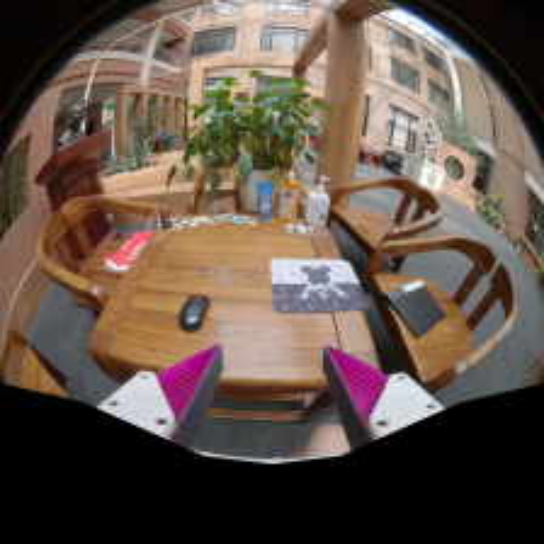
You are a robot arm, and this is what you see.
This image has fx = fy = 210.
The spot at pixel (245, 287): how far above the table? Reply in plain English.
Its height is 0.000 m.
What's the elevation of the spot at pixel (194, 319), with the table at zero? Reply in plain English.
It's 0.023 m up.
